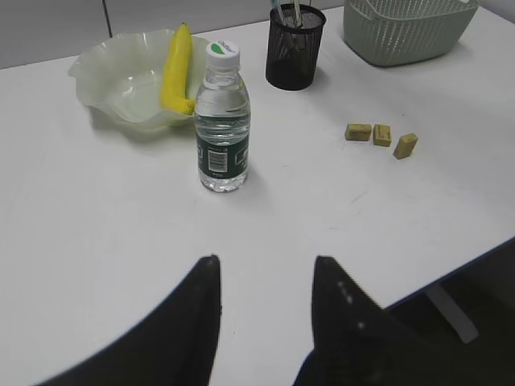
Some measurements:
Which way should the banana slide to get farther from the centre of the photo, right or left? -> left
If you stood in front of the camera facing into its lens, which hand would be on the side of the banana: right or left? -> right
